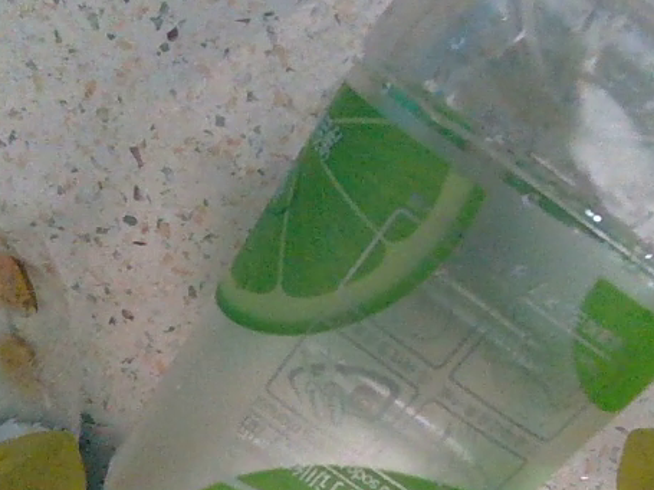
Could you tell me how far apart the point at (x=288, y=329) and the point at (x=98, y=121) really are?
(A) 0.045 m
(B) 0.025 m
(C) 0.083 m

C

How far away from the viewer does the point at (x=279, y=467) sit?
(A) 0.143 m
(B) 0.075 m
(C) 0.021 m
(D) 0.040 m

B

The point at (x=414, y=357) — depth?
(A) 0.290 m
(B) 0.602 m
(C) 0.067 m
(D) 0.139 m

C

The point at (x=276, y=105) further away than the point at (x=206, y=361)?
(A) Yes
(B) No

A

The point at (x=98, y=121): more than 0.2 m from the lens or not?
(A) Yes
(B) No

B

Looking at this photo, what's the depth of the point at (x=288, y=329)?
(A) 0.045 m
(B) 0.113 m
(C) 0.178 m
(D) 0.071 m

D

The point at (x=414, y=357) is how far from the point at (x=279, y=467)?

0.025 m

